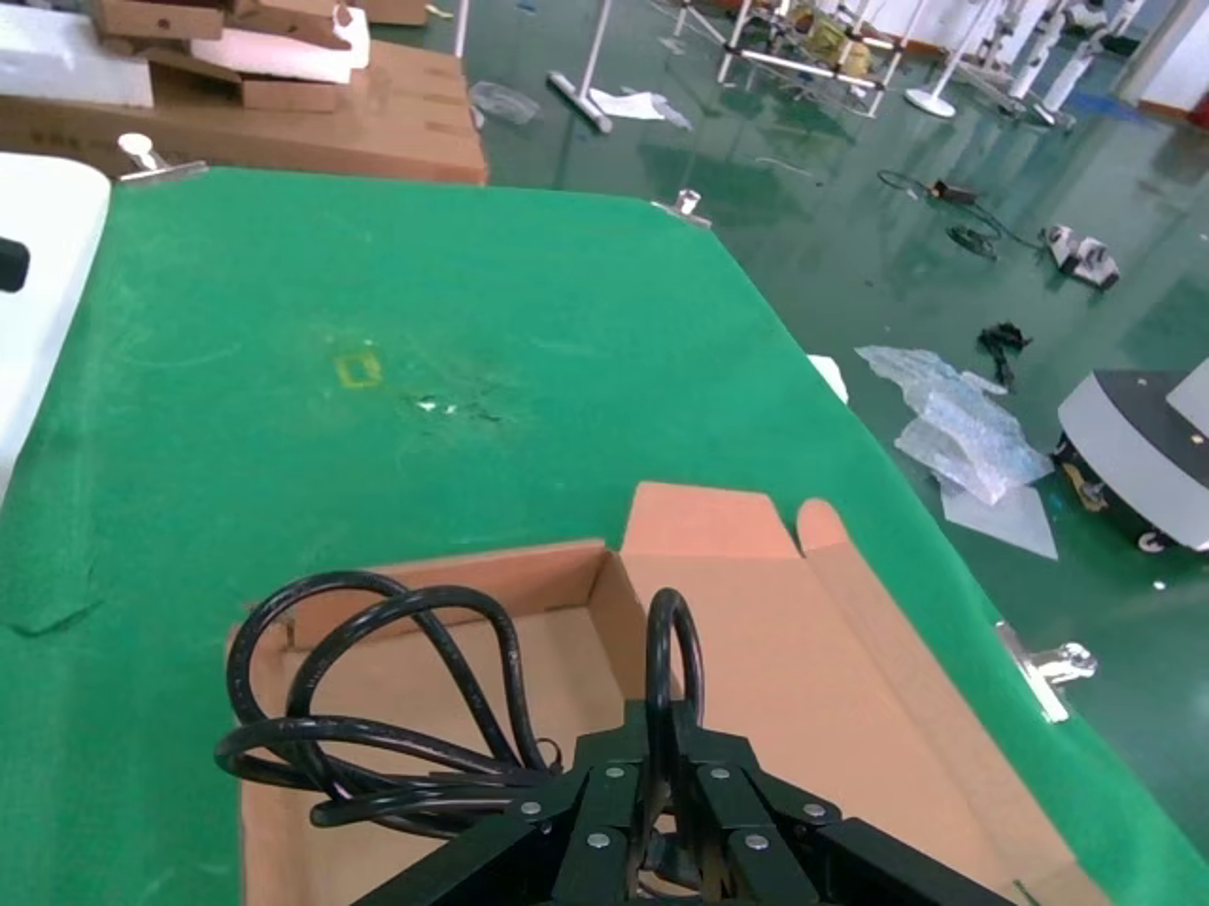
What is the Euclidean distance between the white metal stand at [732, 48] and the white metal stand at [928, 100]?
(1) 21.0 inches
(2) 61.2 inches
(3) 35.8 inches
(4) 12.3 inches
2
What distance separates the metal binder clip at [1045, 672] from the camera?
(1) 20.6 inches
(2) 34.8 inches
1
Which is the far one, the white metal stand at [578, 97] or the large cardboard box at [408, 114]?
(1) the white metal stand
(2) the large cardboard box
1
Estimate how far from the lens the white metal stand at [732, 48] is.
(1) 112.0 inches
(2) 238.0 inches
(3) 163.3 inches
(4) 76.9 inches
3
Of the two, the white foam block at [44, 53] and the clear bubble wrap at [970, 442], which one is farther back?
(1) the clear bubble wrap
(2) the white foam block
1
